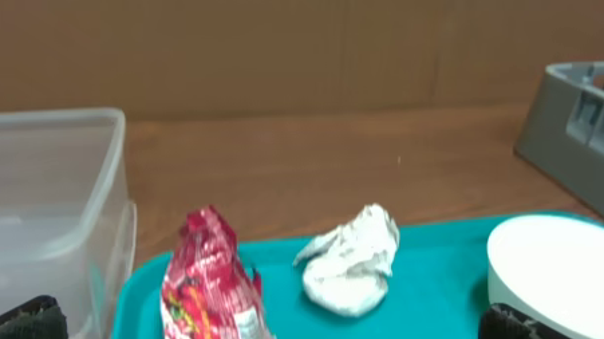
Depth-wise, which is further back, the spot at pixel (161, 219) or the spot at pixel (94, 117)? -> the spot at pixel (161, 219)
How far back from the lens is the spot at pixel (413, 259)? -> around 14.3 inches
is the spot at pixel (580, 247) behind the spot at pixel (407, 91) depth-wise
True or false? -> false
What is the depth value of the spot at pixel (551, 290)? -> around 12.4 inches
